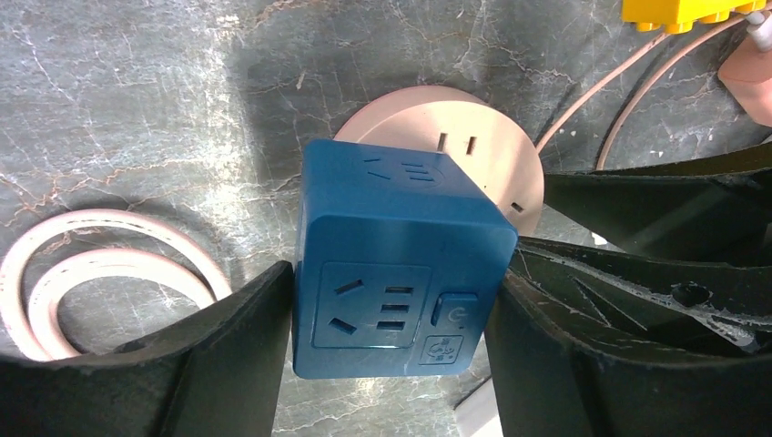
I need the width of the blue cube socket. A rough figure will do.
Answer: 0.06 m.
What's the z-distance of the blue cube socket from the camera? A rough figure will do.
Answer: 0.10 m.
